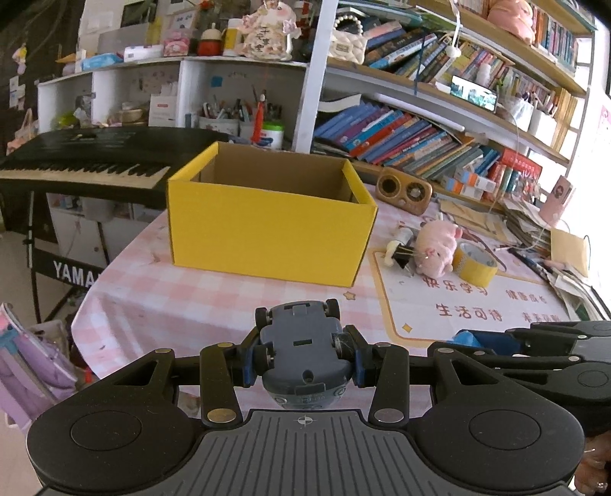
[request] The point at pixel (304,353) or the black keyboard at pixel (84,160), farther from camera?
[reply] The black keyboard
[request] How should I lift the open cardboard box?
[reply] Support it from both sides, keeping it upright
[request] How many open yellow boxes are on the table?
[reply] Just one
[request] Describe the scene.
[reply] A cluttered room has a table with a pink and white checked cloth, holding an open yellow box, a pink pig plush and a roll of yellow tape. Shelves packed with books stand behind it, and a Yamaha keyboard is on a stand to the left. Black gripper hardware fills the foreground.
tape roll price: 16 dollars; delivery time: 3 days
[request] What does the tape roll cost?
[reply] 16 dollars
